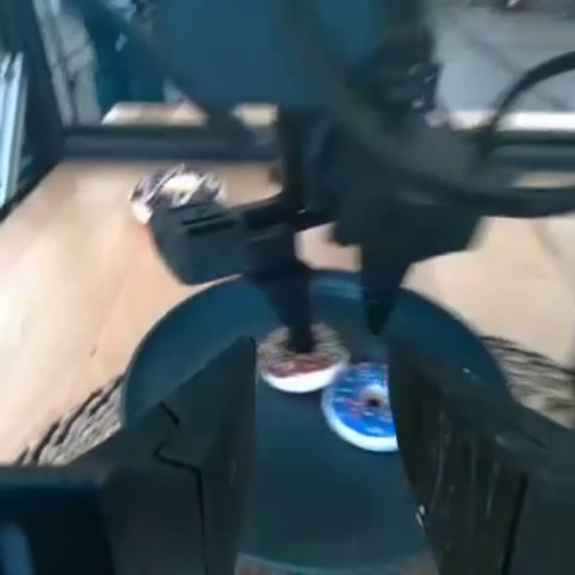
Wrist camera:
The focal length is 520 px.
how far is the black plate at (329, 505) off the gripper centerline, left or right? Just about 1.7cm to the right.
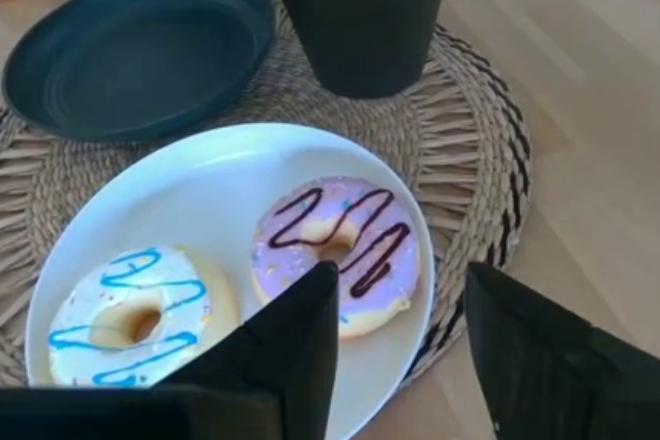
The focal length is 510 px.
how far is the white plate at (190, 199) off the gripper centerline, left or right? Just about 11.2cm to the left.
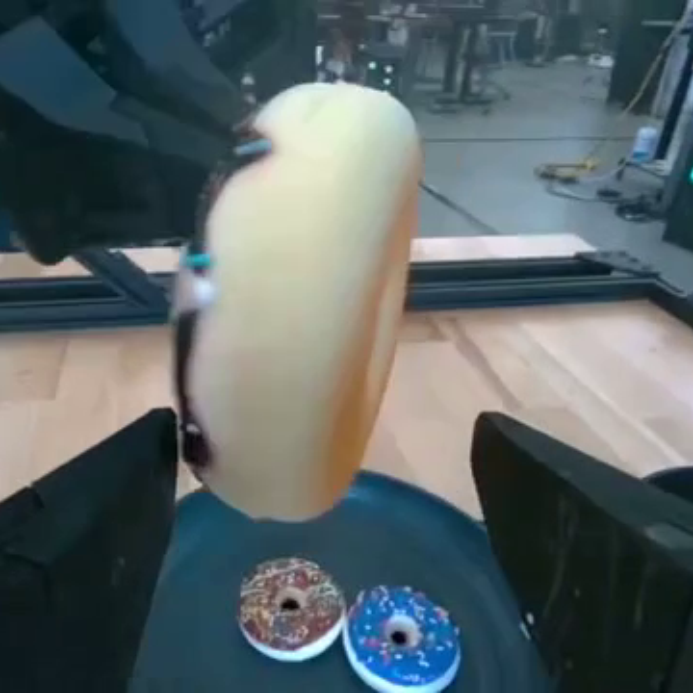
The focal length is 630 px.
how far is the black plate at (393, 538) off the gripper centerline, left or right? Just about 5.2cm to the right.
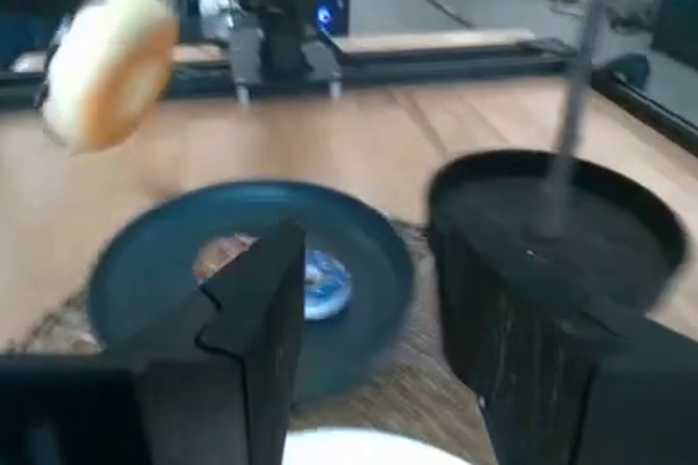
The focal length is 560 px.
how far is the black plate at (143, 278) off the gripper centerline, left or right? Just about 11.8cm to the left.
